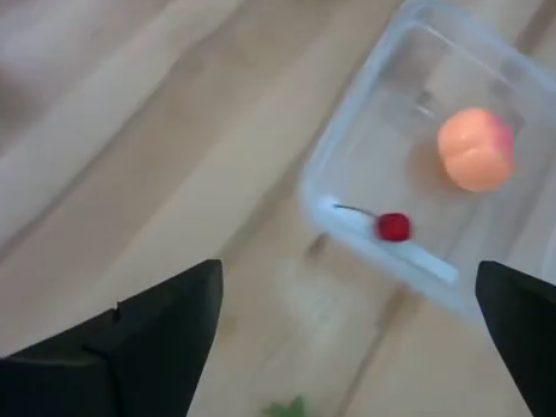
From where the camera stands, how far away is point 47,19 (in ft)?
0.856

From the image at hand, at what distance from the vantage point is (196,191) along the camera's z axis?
25.3 centimetres

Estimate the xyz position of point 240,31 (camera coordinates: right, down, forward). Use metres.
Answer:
(-0.026, -0.128, 0.283)

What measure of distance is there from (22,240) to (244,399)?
15.6cm

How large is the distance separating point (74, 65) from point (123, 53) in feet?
0.100

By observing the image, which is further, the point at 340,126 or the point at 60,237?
the point at 340,126

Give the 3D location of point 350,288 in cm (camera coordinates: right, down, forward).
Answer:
(4.9, 5.4, 25.6)

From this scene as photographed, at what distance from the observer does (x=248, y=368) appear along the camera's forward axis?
0.770ft

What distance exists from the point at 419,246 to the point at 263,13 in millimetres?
206

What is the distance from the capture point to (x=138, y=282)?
23.6cm

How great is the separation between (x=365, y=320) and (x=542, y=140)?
0.224m

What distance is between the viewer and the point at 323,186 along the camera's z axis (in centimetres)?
26.8

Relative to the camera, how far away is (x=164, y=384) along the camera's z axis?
0.252 ft

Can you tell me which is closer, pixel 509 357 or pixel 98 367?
pixel 98 367

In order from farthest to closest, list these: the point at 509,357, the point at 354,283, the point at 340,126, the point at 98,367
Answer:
1. the point at 340,126
2. the point at 354,283
3. the point at 509,357
4. the point at 98,367

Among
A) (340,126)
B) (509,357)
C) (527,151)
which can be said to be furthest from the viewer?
(527,151)

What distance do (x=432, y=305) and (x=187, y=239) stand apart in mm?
172

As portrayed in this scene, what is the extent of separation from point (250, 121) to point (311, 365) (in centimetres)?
16.6

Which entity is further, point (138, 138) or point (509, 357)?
point (138, 138)

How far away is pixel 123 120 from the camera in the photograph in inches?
10.04

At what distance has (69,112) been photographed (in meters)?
0.250

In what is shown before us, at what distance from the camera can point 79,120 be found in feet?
0.822

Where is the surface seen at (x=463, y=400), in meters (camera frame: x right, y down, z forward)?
(0.127, 0.132, 0.252)
